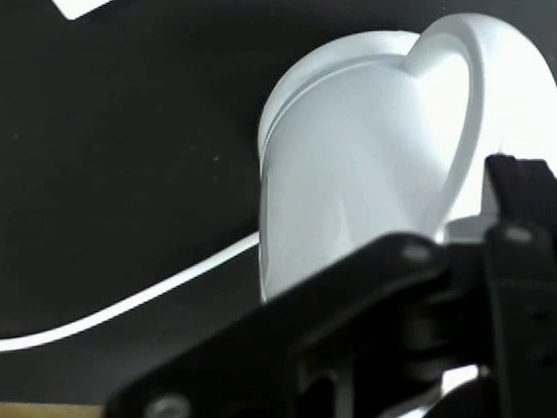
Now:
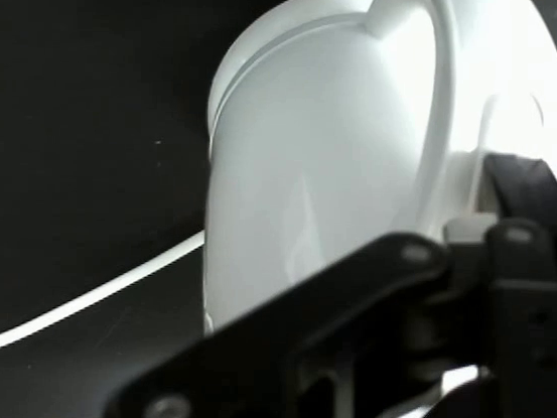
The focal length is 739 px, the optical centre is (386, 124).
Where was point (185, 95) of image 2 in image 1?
[241, 118]
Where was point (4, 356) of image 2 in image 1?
[82, 341]
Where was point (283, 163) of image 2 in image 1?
[324, 167]
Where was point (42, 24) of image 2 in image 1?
[132, 58]
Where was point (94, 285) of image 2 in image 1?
[155, 282]
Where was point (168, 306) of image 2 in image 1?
[216, 304]
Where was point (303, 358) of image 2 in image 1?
on the gripper
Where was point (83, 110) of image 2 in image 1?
[158, 129]
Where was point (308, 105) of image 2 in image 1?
[344, 123]
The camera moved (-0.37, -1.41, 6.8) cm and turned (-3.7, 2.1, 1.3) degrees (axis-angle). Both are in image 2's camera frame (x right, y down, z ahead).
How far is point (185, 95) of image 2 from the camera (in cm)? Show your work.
Same point in image 1: (241, 118)
Lens distortion: small
With the camera's turn undone = (241, 118) rotated by (3.7, -2.1, -1.3) degrees = (212, 74)
Parallax in x = 212 - 185 = 27 px
Pixels from centre = 212 - 386 = -174 px
Depth = (focal length · move right - pixels from centre · move ahead) / parallax = (739 · (-0.37) - (-174) · 6.8) / 27 = (-273.43 - (-1183.2)) / 27 = 909.77 / 27 = 33.7 cm
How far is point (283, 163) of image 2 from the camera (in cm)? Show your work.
Same point in image 1: (324, 167)
Lens distortion: small
With the camera's turn undone = (324, 167) rotated by (3.7, -2.1, -1.3) degrees = (297, 121)
Parallax in y = 121 - 163 = -42 px
Pixels from centre = 121 - 124 = -3 px
Depth = (focal length · move down - pixels from centre · move ahead) / parallax = (739 · (-1.41) - (-3) · 6.8) / (-42) = (-1041.99 - (-20.4)) / (-42) = -1021.59 / (-42) = 24.3 cm
